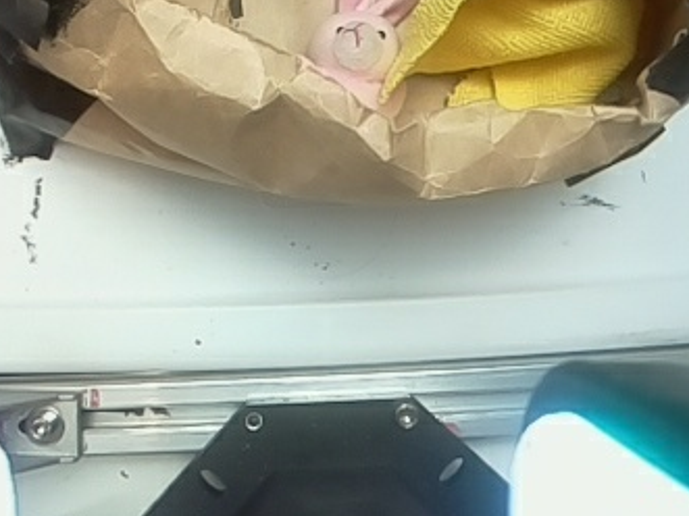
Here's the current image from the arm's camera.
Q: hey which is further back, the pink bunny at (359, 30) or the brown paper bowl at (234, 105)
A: The more distant is the pink bunny.
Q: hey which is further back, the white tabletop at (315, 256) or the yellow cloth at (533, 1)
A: The more distant is the white tabletop.
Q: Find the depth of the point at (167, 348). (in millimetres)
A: 290 millimetres.
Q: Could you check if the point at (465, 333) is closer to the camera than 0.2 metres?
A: no
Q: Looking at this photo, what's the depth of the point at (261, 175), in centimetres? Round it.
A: Close to 20 centimetres.
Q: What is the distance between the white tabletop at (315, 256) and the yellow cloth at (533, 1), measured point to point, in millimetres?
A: Around 132 millimetres.
